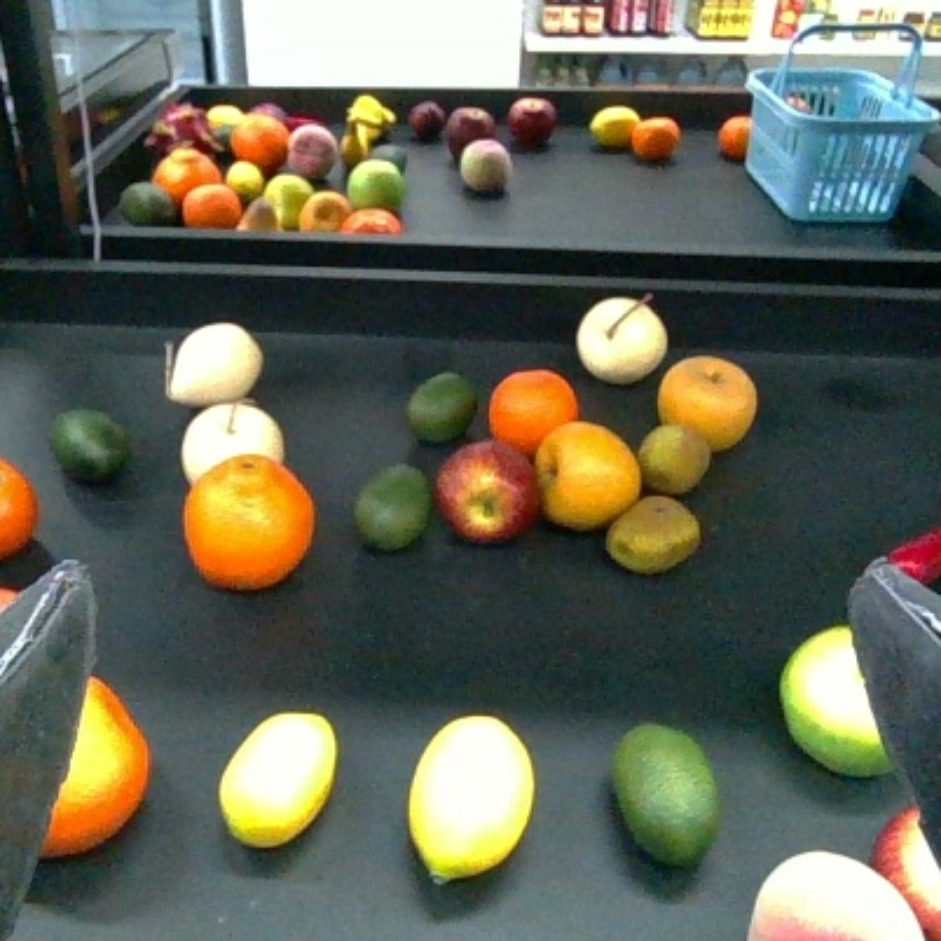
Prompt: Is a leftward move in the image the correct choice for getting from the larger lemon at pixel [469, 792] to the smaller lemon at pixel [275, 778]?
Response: Yes

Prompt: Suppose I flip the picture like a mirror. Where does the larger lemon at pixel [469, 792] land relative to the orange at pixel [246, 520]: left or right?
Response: Left

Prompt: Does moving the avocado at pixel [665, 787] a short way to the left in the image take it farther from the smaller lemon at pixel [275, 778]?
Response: No

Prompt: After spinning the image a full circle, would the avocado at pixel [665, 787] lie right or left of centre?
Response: Right

